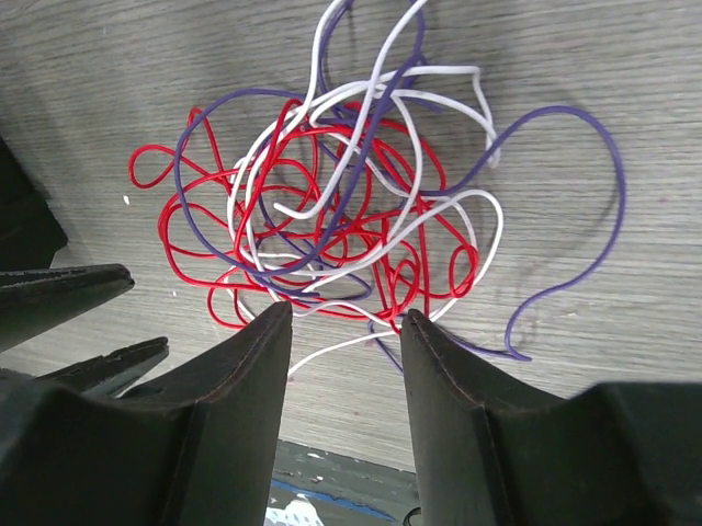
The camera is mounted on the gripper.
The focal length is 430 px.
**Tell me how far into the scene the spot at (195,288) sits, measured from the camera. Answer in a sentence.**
The camera sees the spot at (195,288) at a depth of 248 mm.

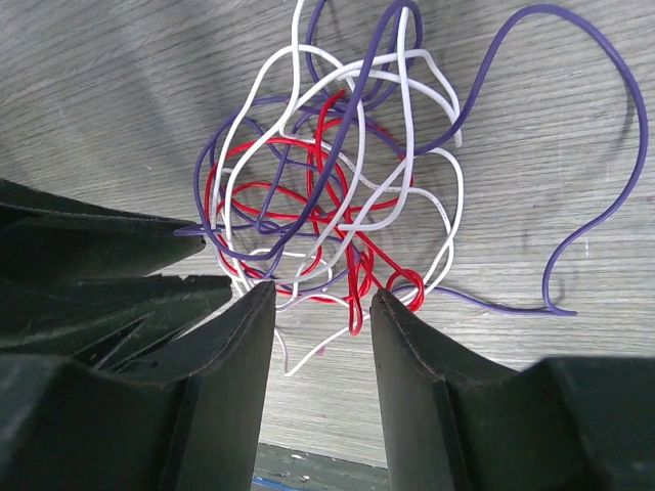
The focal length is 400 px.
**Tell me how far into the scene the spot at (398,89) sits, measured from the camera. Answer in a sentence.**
The camera sees the spot at (398,89) at a depth of 137 mm.

